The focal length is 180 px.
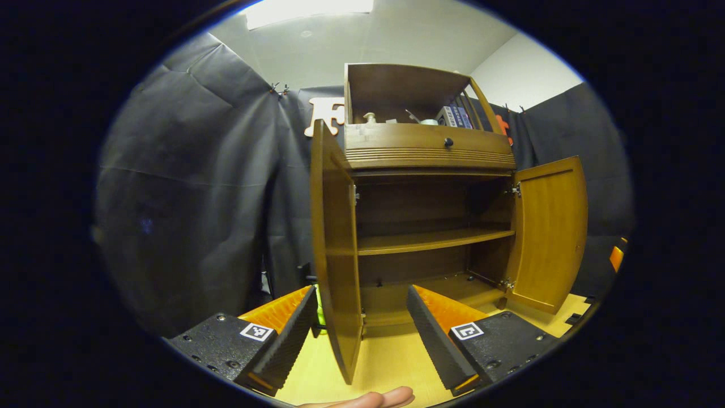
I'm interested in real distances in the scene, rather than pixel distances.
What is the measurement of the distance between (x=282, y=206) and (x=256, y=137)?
1.153 feet

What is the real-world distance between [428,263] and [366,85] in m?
0.965

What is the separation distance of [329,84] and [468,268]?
4.500 feet

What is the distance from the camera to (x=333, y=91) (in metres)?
0.814

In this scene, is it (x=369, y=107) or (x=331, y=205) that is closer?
(x=331, y=205)

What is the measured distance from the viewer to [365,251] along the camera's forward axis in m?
0.406

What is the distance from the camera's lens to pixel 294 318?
0.279 feet

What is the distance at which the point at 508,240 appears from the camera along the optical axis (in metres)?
0.469

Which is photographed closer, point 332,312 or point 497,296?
point 332,312

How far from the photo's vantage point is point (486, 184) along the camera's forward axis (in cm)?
59.0

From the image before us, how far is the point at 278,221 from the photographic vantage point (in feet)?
2.284

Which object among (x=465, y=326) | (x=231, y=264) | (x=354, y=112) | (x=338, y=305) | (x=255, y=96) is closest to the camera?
(x=465, y=326)

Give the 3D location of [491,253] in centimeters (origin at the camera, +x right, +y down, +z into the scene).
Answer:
(52.4, 21.4, 57.4)

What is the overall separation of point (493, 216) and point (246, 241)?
88.2 centimetres

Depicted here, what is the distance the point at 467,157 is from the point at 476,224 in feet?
1.371

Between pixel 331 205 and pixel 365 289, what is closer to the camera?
pixel 331 205

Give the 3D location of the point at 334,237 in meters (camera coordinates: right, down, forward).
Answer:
(-0.031, 0.038, 0.198)

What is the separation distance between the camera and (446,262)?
2.530 feet

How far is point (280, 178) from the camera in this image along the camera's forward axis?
720 millimetres

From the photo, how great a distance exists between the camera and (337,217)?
0.224m

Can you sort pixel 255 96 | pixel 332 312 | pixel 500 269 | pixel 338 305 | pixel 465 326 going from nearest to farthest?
1. pixel 465 326
2. pixel 332 312
3. pixel 338 305
4. pixel 500 269
5. pixel 255 96

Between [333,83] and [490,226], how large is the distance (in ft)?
3.785

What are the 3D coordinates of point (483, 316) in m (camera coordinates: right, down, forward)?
(0.075, 0.076, 0.072)
